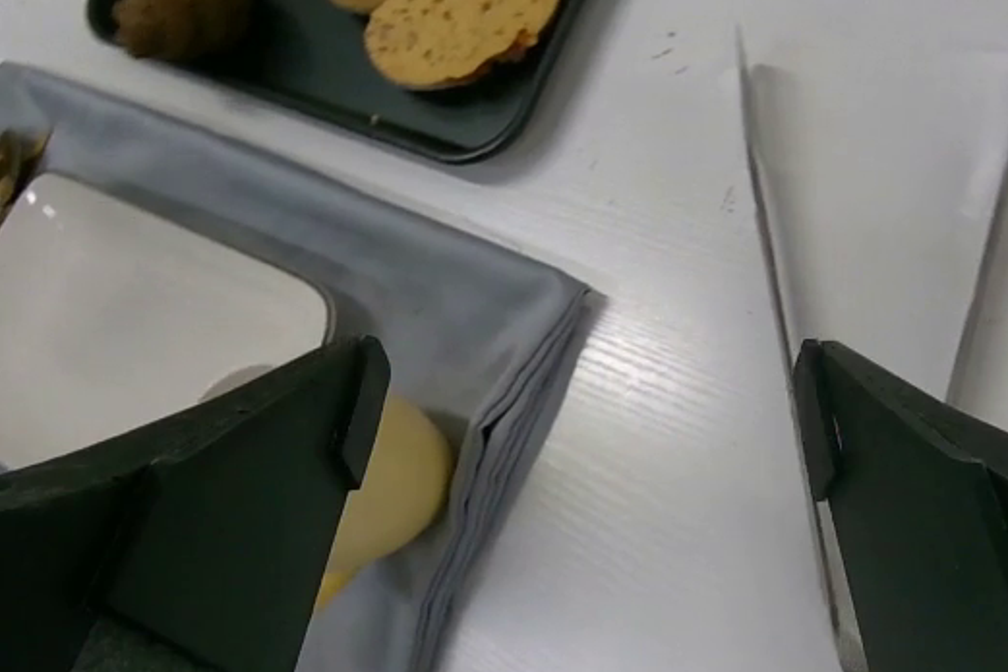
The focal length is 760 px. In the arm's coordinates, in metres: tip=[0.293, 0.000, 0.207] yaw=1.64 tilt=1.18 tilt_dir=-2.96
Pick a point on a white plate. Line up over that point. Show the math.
White plate: at (117, 312)
Going straight down, the gripper lands at: (727, 429)
Error right in the image ≈ -0.333 m
Error up in the image ≈ 0.067 m
Image right, in the arm's axes = (cos(yaw), sin(yaw)) = (cos(1.64), sin(1.64)) = (-0.069, 0.998)
Image up, in the arm's axes = (-sin(yaw), cos(yaw)) = (-0.998, -0.069)
Move = error right · image right + error up · image up = -0.333 · (-0.069, 0.998) + 0.067 · (-0.998, -0.069) = (-0.044, -0.337) m
Goal = tip + move = (0.293, 0.000) + (-0.044, -0.337) = (0.249, -0.337) m
Distance to move = √((-0.044)² + (-0.337)²) = 0.340 m
Lined up already (within 0.02 m)? 0.340 ≥ 0.02, so no
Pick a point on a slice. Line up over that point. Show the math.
Slice: at (476, 10)
Going straight down, the gripper lands at: (727, 429)
Error right in the image ≈ -0.119 m
Error up in the image ≈ 0.213 m
Image right, in the arm's axes = (cos(yaw), sin(yaw)) = (cos(1.64), sin(1.64)) = (-0.069, 0.998)
Image up, in the arm's axes = (-sin(yaw), cos(yaw)) = (-0.998, -0.069)
Move = error right · image right + error up · image up = -0.119 · (-0.069, 0.998) + 0.213 · (-0.998, -0.069) = (-0.204, -0.133) m
Goal = tip + move = (0.293, 0.000) + (-0.204, -0.133) = (0.089, -0.133) m
Distance to move = √((-0.204)² + (-0.133)²) = 0.244 m
Lined up already (within 0.02 m)? 0.244 ≥ 0.02, so no
